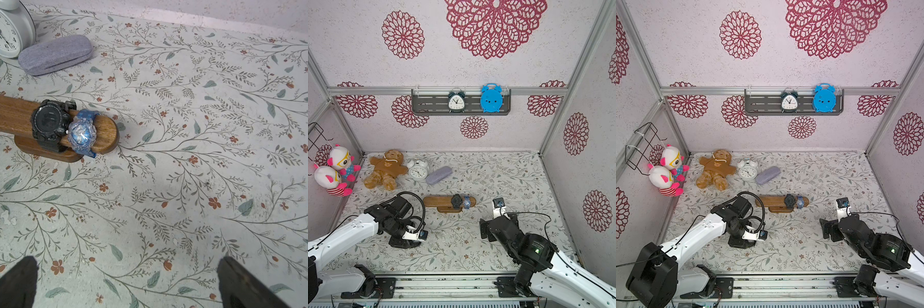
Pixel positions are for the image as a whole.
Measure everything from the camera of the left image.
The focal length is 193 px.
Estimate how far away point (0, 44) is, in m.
0.432
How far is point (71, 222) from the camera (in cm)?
29.7
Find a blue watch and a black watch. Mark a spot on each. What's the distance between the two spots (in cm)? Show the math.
Blue watch: pixel (82, 133), depth ≈ 25.2 cm
Black watch: pixel (49, 121), depth ≈ 26.4 cm
Offset across the image ≈ 5.1 cm
Depth offset = 26.4 - 25.2 = 1.2 cm
Distance = √(offset across the image² + depth offset²) = √(5.1² + 1.2²) = 5.2 cm
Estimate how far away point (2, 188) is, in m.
0.322
